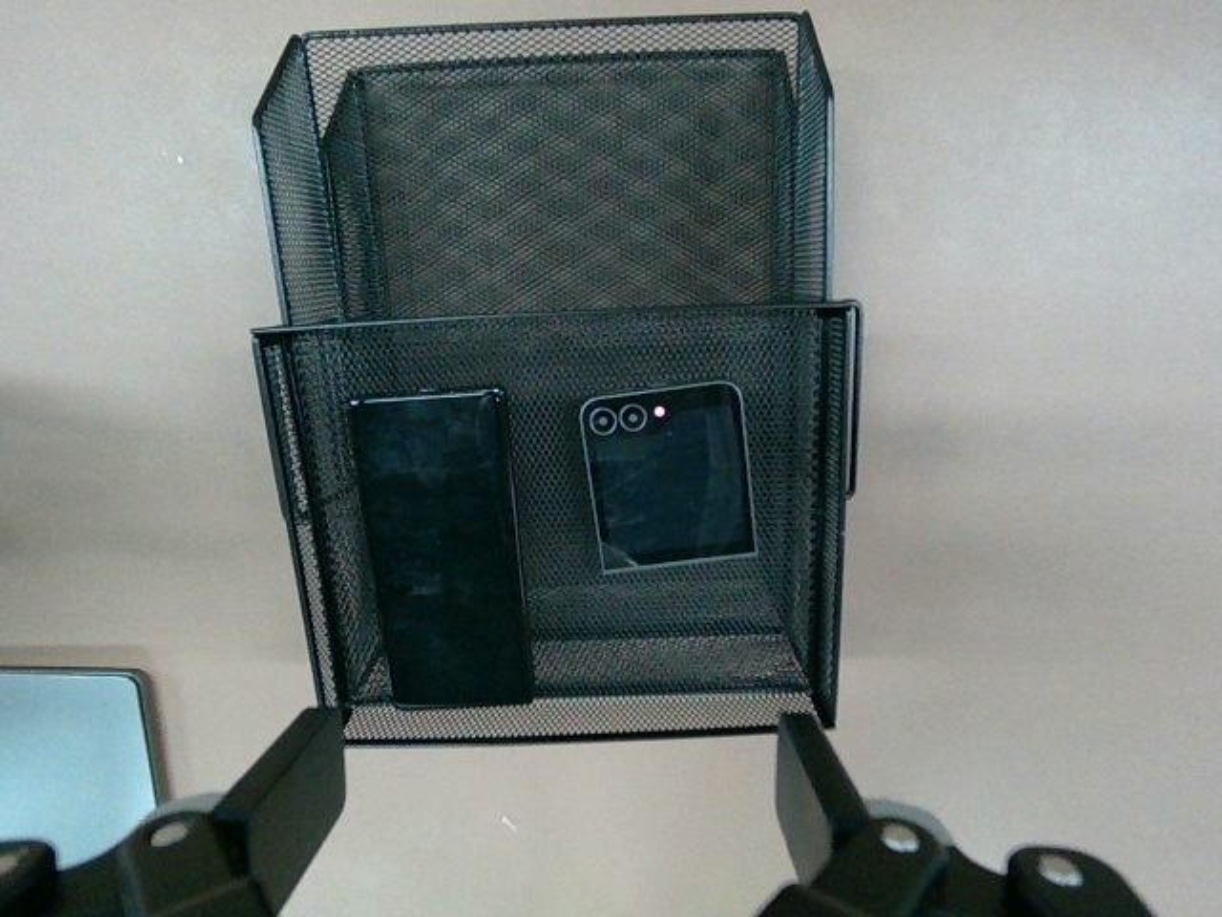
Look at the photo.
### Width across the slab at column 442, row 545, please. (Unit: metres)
0.068 m

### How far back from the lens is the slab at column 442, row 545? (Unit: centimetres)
33.7 cm

